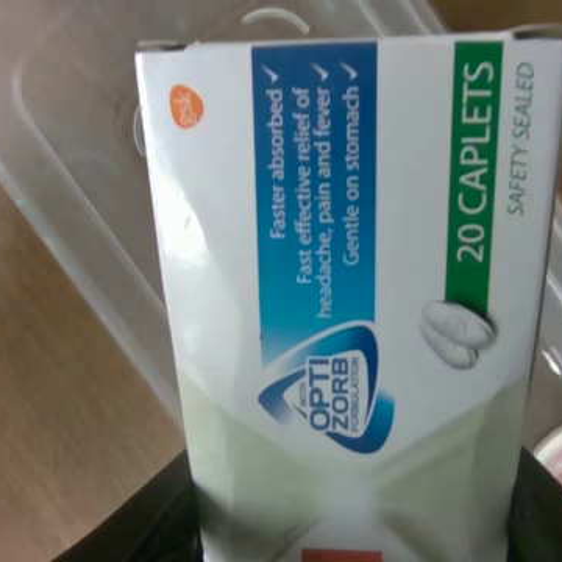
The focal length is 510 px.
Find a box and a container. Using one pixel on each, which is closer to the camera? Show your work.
Box: pixel (353, 156), depth ≈ 5.9 cm
Container: pixel (27, 60), depth ≈ 24.9 cm
Compare the depths: 5.9 < 24.9
Closer: box
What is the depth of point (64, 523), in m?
0.273
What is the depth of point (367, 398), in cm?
6.6
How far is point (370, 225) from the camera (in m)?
0.061
